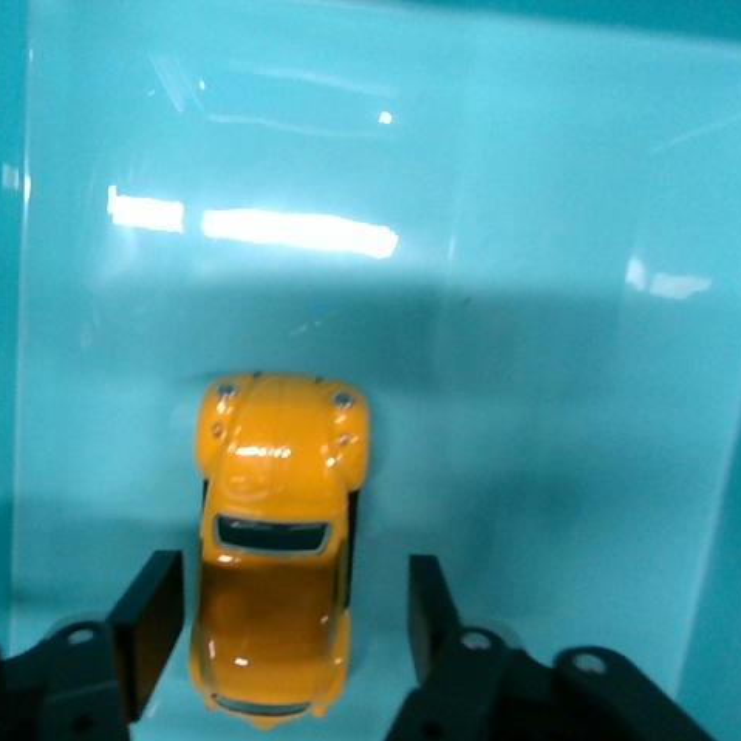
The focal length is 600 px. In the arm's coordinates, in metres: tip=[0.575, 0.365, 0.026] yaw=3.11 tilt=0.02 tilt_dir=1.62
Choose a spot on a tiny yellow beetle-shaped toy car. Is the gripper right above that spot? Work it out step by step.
Tiny yellow beetle-shaped toy car: at (274, 540)
Spot straight below the gripper: (295, 604)
Gap right in the picture: about -0.004 m
Gap up in the picture: about 0.020 m
Picture right, in the arm's axes = (cos(yaw), sin(yaw)) = (cos(3.11), sin(3.11)) = (-1.000, 0.032)
Picture up, in the arm's axes = (-sin(yaw), cos(yaw)) = (-0.032, -1.000)
Move = gap right * picture right + gap up * picture up = -0.004 * (-1.000, 0.032) + 0.020 * (-0.032, -1.000) = (0.003, -0.020) m
New position = tip + move = (0.575, 0.365) + (0.003, -0.020) = (0.578, 0.345) m
Distance to move = sqrt(0.003^2 + (-0.020)^2) = 0.02022 m
Lined up (within 0.02 m)? 0.02022 >= 0.02, so no
